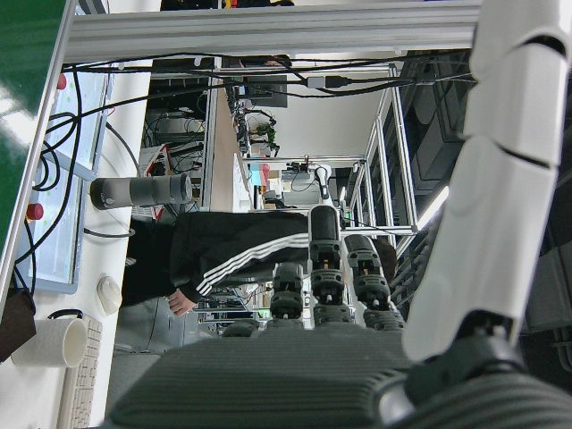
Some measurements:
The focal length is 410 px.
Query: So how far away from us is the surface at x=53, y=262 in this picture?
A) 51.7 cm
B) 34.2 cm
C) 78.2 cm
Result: C
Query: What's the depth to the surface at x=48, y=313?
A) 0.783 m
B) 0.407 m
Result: A
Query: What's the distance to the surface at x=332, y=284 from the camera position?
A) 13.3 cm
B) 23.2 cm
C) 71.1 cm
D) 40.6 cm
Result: B
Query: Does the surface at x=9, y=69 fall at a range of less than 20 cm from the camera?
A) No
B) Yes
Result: A
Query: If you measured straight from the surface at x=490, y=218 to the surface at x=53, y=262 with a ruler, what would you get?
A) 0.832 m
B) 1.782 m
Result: A
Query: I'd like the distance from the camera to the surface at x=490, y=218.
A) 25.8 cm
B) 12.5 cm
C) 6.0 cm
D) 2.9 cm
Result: B
